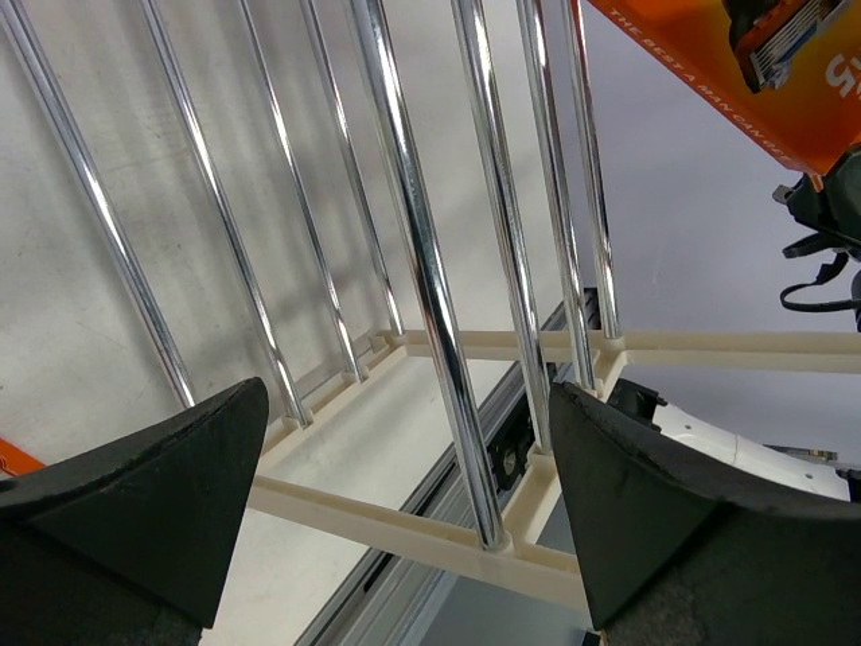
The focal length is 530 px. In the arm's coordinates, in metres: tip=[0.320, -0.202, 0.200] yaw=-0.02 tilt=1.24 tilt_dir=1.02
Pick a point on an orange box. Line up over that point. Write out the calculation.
Orange box: at (775, 63)
Going straight down, the gripper lands at: (98, 375)
Error right in the picture ≈ 0.157 m
Error up in the picture ≈ 0.146 m
Picture right, in the arm's axes = (cos(yaw), sin(yaw)) = (cos(-0.02), sin(-0.02)) = (1.000, -0.020)
Picture up, in the arm's axes = (-sin(yaw), cos(yaw)) = (0.020, 1.000)
Move = error right × picture right + error up × picture up = 0.157 × (1.000, -0.020) + 0.146 × (0.020, 1.000) = (0.160, 0.143) m
Goal = tip + move = (0.320, -0.202) + (0.160, 0.143) = (0.480, -0.059) m
Distance to move = √(0.160² + 0.143²) = 0.215 m
Lined up before moving (within 0.02 m)? 0.215 ≥ 0.02, so no
